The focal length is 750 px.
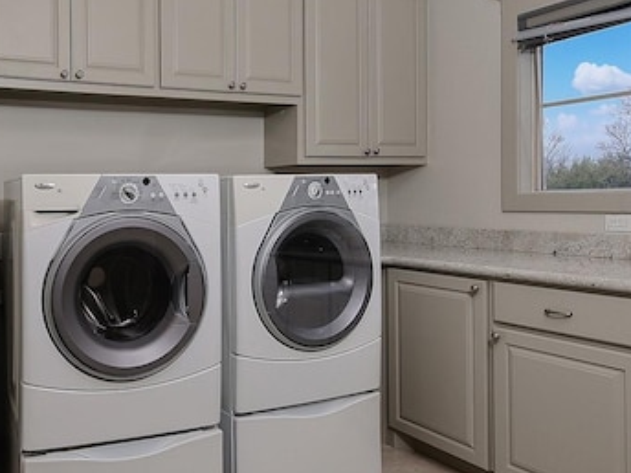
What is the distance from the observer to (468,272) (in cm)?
282

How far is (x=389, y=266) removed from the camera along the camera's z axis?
326 centimetres

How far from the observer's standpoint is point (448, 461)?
3.15 meters

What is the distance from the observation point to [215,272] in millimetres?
2518

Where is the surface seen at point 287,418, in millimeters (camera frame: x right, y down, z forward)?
(-103, 651, 2709)

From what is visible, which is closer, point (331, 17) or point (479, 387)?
point (479, 387)

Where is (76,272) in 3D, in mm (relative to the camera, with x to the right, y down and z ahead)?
(-729, 108, 2276)

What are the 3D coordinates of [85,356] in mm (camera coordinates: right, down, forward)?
(-704, 366, 2294)

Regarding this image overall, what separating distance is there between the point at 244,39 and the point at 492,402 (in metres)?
1.82

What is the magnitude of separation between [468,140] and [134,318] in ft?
6.23

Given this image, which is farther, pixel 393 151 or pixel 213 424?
pixel 393 151

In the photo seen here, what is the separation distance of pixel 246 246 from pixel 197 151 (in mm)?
1140

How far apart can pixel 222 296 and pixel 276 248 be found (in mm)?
252

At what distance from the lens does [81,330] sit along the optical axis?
230cm

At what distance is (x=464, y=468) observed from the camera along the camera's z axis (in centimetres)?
305

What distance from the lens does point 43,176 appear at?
2.26m

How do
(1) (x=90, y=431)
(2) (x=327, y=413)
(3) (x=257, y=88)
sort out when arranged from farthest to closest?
(3) (x=257, y=88), (2) (x=327, y=413), (1) (x=90, y=431)

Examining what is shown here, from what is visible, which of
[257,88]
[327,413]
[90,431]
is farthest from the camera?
[257,88]

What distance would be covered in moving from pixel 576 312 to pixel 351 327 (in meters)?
0.81

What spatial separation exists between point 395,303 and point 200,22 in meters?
1.46

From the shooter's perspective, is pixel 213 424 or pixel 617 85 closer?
pixel 213 424

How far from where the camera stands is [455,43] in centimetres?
366

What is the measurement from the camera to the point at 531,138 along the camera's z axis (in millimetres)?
3403
